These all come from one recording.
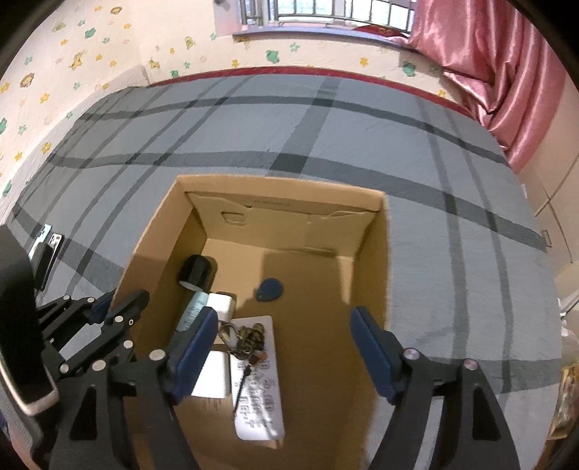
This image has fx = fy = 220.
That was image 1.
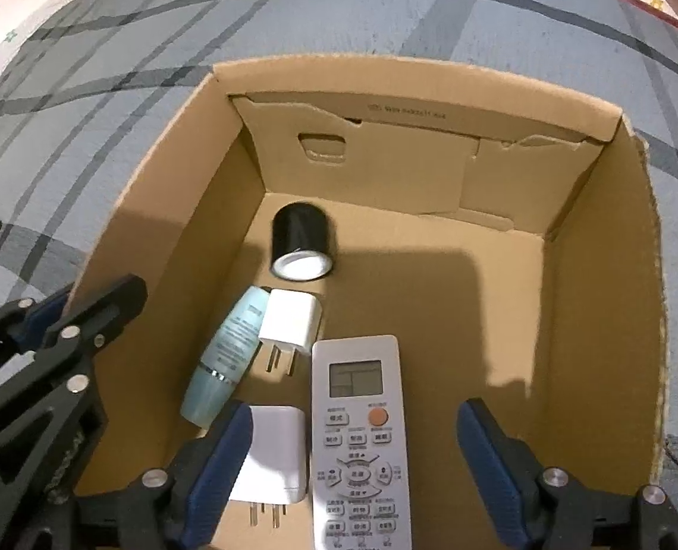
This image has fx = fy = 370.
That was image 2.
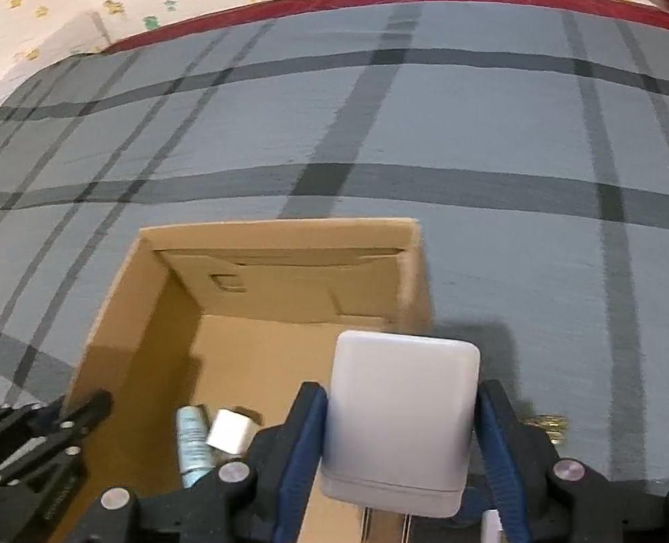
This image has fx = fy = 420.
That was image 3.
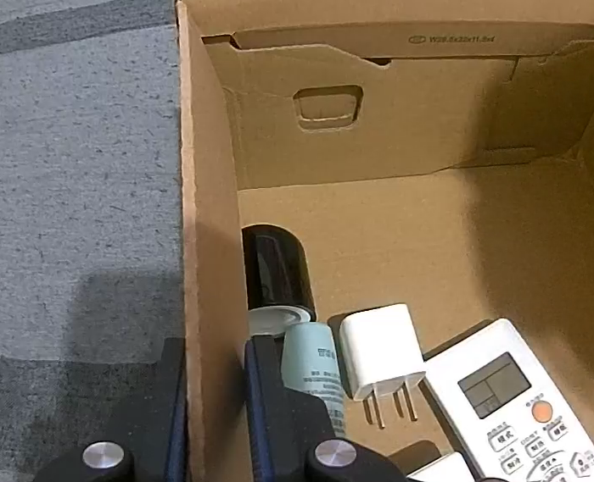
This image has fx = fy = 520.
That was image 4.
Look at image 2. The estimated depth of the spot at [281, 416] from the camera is 17.1 centimeters.
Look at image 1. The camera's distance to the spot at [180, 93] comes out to 64.8 centimeters.
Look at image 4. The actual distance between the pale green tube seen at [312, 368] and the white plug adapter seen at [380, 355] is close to 2.6 centimeters.
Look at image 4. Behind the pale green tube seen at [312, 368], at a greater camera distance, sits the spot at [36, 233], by 5.3 centimeters.
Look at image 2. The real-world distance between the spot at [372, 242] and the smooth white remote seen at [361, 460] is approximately 13.6 centimeters.
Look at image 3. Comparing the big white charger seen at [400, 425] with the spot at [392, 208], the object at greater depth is the spot at [392, 208].
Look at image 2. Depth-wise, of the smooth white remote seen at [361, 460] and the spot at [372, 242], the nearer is the smooth white remote seen at [361, 460].
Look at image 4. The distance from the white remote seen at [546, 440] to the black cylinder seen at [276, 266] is 12.9 centimeters.
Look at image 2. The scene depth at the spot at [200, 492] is 6.7 centimeters.
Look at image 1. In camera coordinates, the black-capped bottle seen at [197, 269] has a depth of 24.7 centimeters.
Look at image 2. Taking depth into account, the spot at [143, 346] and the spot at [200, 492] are 11.8 centimeters apart.
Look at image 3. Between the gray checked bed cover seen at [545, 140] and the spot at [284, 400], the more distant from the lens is the gray checked bed cover seen at [545, 140].
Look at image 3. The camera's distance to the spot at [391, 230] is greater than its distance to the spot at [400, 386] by 12.8 centimeters.
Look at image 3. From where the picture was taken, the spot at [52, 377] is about 38.4 centimeters away.
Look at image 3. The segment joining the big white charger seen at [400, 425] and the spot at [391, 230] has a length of 14.7 centimeters.
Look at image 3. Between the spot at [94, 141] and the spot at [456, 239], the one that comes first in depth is the spot at [456, 239].
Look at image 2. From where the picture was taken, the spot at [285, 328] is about 19.3 centimeters away.
